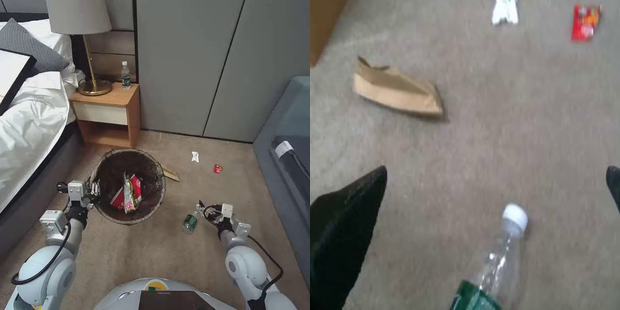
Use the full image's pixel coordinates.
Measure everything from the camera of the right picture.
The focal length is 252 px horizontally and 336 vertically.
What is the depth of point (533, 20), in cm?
52.2
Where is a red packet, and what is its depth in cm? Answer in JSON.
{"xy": [585, 22], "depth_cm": 48.0}
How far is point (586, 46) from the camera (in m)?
0.452
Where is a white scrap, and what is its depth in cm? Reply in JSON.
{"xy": [504, 4], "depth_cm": 57.3}
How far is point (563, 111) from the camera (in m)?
0.393
